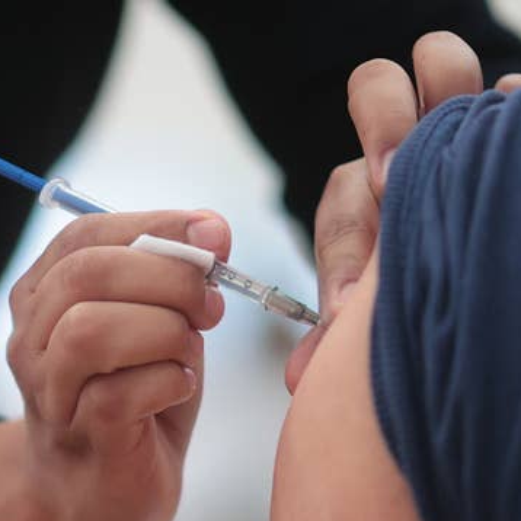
Input: Looking at this photo, is the spot at <491, 352> farther from the camera than the clear syringe barrel at pixel <262, 294>? Write 1 for yes and 0 for no.
Output: 0
Input: Looking at this photo, is the spot at <288, 8> farther from the camera than the spot at <98, 376>? Write 1 for yes and 0 for no.
Output: 1
Input: Need depth of the spot at <133, 237> from the camera.
Output: 15.9 in
Input: What distance separates the spot at <288, 8> from the clear syringe barrel at pixel <262, 294>?
Output: 5.6 in
Input: how far is the spot at <98, 376> from the spot at <133, 237> in real life
Output: 1.4 in
